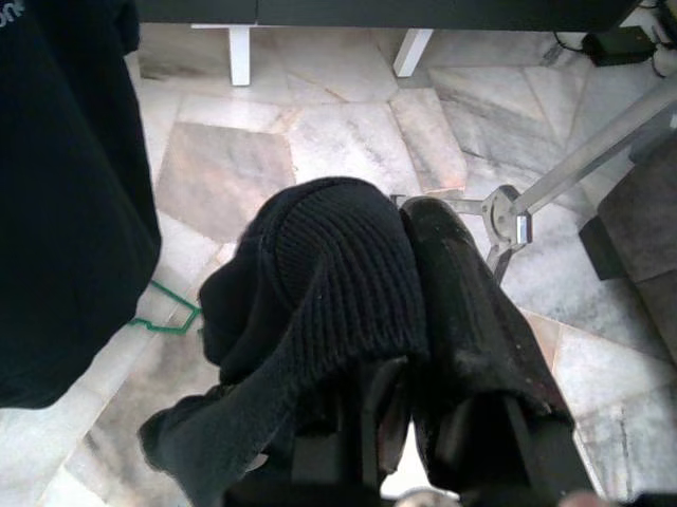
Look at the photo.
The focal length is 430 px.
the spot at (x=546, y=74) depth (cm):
118
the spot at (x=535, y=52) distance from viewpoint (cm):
120
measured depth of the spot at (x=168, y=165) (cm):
84
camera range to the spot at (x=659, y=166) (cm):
78
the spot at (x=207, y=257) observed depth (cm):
79
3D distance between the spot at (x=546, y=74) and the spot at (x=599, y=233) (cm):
51
